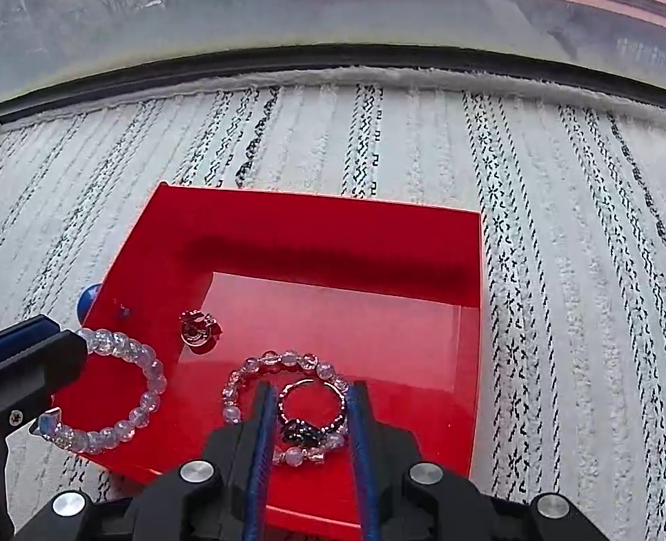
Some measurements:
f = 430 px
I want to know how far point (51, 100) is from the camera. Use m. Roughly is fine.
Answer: 0.45
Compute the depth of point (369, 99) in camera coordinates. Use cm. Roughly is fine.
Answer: 40
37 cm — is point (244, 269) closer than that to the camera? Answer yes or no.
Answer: yes
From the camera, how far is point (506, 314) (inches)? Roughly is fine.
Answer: 10
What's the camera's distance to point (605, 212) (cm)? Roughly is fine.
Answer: 30
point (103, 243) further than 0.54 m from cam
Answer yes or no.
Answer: no
